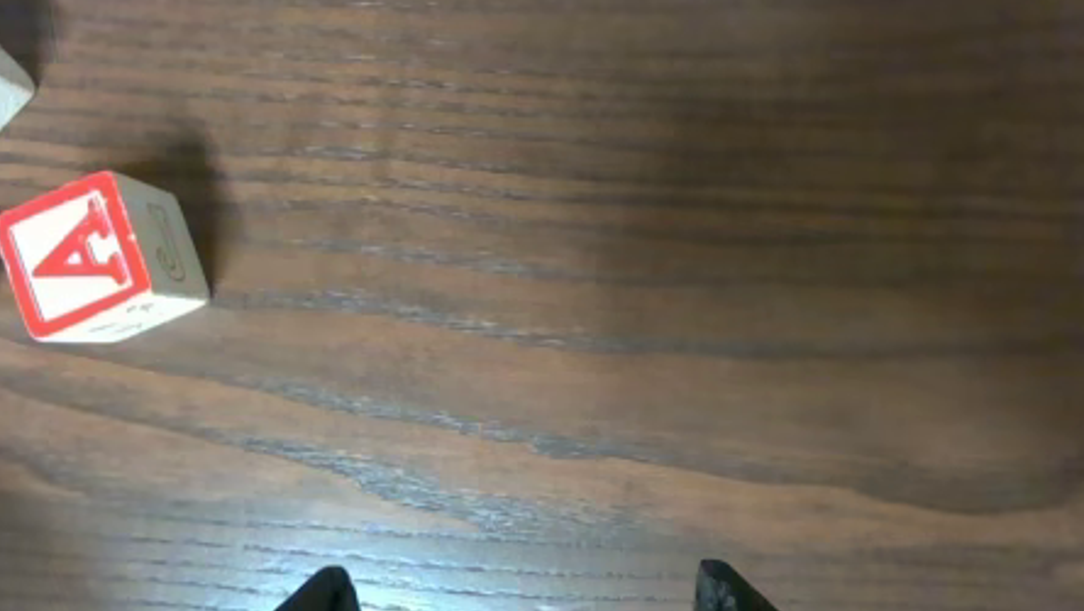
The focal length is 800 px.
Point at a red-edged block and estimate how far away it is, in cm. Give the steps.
Location: (91, 240)
Edges: (15, 290), (187, 227)
Span in the image = sqrt((187 - 15)^2 + (290 - 227)^2) = 183 px
Actual span: about 4.0 cm
Depth = focal length * actual span / span in the image = 800 * 4.0 / 183 = 17.5 cm
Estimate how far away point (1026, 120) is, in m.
0.187
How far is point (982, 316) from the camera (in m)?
0.187
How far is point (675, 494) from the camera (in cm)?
19.1
